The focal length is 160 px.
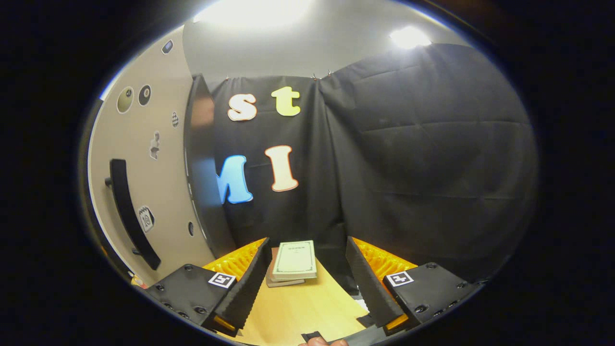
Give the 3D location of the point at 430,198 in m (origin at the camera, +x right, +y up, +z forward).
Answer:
(0.533, -0.108, 0.511)

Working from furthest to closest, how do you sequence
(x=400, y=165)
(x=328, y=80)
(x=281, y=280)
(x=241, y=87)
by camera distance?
(x=328, y=80)
(x=241, y=87)
(x=400, y=165)
(x=281, y=280)

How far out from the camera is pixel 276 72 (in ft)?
3.19

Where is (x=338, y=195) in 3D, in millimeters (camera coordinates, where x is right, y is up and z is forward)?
(190, -134, 957)

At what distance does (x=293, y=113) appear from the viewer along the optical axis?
99.1 centimetres

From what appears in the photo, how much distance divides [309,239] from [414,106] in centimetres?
113.8

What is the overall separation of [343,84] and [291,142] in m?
0.58

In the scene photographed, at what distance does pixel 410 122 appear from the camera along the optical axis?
0.55 metres

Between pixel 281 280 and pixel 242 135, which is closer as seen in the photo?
pixel 281 280

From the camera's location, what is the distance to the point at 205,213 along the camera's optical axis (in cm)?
38.8

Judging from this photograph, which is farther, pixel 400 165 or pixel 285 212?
pixel 285 212

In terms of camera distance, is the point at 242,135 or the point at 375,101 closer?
the point at 375,101

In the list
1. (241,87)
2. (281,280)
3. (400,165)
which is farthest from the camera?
(241,87)

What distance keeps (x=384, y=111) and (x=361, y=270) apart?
0.80 meters

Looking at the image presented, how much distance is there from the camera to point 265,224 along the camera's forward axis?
90.1 cm

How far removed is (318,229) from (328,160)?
21.86 inches

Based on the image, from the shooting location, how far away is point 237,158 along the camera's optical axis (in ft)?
2.68

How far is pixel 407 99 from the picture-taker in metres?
0.53

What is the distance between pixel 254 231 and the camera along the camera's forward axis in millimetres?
864

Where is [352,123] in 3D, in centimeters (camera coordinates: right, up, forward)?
(26.0, 35.4, 83.0)

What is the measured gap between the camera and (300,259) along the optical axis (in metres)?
0.56

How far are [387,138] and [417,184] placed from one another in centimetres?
28.8

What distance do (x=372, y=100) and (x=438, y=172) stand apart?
0.54 m
